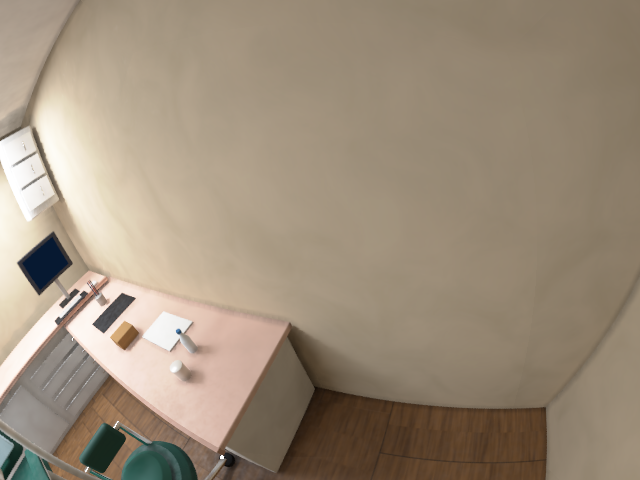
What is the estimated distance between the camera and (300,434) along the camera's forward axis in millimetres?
1606

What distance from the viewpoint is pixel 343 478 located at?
127.9cm

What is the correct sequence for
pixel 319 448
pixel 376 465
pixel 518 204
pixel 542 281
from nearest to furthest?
pixel 518 204, pixel 542 281, pixel 376 465, pixel 319 448

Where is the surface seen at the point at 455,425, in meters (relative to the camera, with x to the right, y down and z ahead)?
(0.897, 1.227, 1.389)

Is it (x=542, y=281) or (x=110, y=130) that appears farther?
(x=110, y=130)

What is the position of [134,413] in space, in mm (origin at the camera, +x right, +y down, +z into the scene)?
(-1761, 1647, 1843)

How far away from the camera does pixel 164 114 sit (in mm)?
955

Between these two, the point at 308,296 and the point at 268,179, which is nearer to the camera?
the point at 268,179

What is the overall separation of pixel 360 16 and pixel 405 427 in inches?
83.20

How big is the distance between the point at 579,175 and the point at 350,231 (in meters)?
0.808

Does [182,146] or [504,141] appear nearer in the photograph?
[504,141]

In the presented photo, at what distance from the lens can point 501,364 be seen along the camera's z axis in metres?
1.109

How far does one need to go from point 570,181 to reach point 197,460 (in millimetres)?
2640

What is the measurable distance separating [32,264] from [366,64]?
3.257m

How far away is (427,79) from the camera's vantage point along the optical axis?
60.3cm

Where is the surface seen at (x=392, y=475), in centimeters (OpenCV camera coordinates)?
(44.7, 145.1, 122.8)

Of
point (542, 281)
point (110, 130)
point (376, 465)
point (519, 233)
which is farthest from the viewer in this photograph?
point (376, 465)

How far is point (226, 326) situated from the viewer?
153.8 cm

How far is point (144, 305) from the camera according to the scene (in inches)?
74.01

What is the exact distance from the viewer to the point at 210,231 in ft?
4.161

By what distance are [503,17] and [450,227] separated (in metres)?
0.657

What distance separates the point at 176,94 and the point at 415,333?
1.451 metres

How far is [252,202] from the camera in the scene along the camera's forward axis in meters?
1.065
